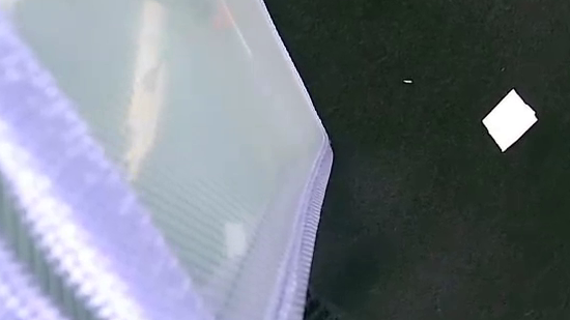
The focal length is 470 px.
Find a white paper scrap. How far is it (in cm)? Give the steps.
Location: (509, 119)
Edge pixels: (491, 138), (525, 103)
Size in pixels = sqrt((525 - 491)^2 + (138 - 103)^2) = 49 px
Real size: about 2.5 cm
Depth = focal length * real size / size in pixels = 470 * 2.5 / 49 = 24.0 cm
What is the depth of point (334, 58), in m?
0.24
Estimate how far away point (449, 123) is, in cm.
25.0
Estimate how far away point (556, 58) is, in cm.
24.4
